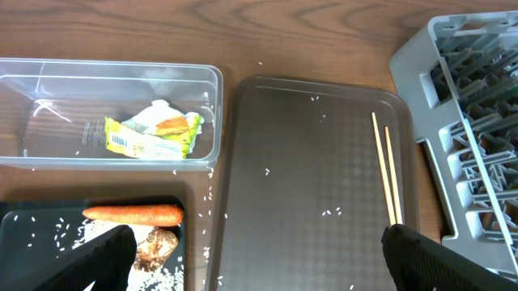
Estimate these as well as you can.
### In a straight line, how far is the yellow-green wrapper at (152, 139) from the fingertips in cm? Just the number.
30.1

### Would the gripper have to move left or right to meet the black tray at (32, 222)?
left

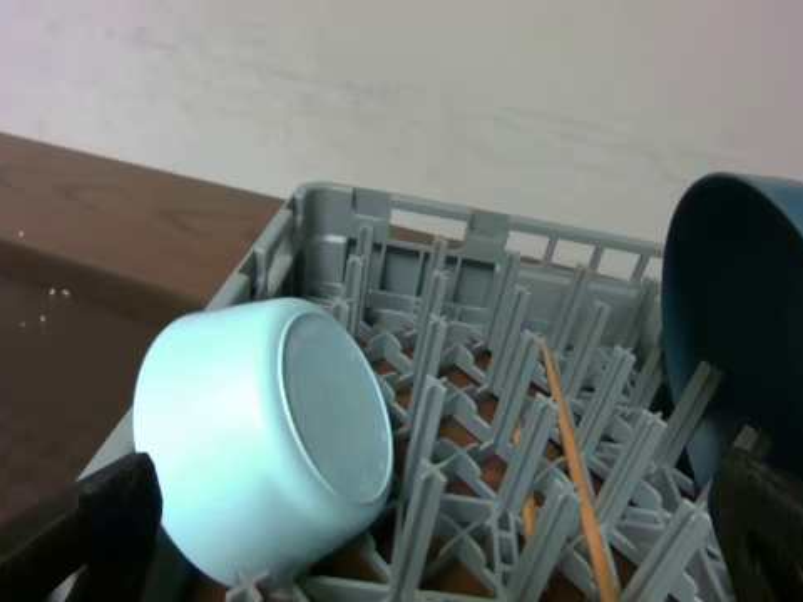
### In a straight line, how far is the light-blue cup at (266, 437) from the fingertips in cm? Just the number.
10.3

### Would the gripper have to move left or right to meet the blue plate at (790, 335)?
right

